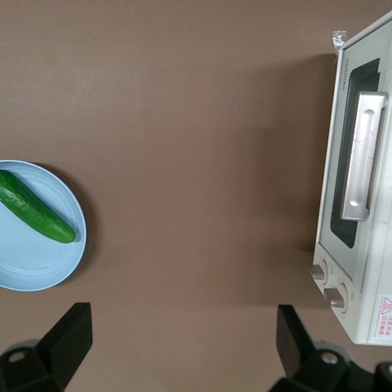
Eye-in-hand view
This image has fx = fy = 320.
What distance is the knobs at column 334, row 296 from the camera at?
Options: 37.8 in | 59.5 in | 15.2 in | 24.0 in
15.2 in
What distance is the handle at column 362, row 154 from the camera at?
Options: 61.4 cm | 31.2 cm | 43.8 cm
31.2 cm
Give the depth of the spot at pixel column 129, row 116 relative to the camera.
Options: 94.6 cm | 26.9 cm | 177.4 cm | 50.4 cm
50.4 cm
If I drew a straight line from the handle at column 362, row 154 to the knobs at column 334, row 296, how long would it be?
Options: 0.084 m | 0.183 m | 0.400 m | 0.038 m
0.183 m
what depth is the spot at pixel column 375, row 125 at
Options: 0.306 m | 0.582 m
0.306 m
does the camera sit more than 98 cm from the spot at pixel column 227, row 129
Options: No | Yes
No
